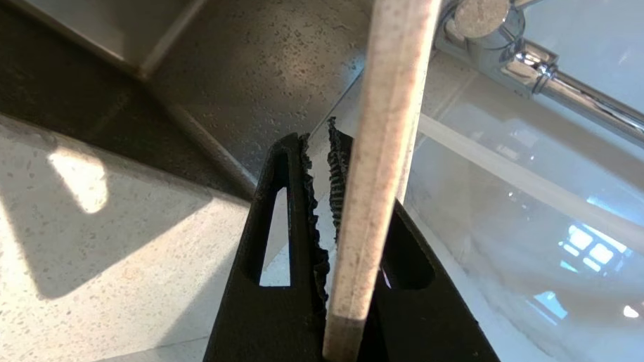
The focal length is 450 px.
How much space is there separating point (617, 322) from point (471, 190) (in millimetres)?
166

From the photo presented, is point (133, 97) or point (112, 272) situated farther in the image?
point (133, 97)

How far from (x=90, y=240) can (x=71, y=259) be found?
0.015 meters

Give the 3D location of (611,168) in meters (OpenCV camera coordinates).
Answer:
(0.264, -0.012, 0.442)

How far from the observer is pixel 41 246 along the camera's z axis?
0.219 m

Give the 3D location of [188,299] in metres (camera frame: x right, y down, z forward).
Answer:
(-0.120, 0.105, 0.393)

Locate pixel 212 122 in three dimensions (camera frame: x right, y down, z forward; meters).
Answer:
(-0.112, -0.059, 0.447)

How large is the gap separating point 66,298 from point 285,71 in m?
0.280

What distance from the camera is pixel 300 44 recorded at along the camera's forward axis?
44.0 cm

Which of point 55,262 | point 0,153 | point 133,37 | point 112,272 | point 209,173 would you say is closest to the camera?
point 0,153

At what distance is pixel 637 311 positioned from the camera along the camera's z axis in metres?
0.424

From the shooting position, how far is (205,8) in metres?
0.469

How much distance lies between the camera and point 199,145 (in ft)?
1.417

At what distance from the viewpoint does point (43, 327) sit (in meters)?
0.259

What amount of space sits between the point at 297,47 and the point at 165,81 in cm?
14.6

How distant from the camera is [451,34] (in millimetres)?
413

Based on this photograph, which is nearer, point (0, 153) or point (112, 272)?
point (0, 153)

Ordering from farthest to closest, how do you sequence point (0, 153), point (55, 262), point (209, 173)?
point (209, 173)
point (55, 262)
point (0, 153)

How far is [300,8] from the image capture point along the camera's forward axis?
44.5 cm

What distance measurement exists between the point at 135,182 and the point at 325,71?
23.8 centimetres

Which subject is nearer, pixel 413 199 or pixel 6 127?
pixel 6 127

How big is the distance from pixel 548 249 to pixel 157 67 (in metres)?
0.431

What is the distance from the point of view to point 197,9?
46.9cm
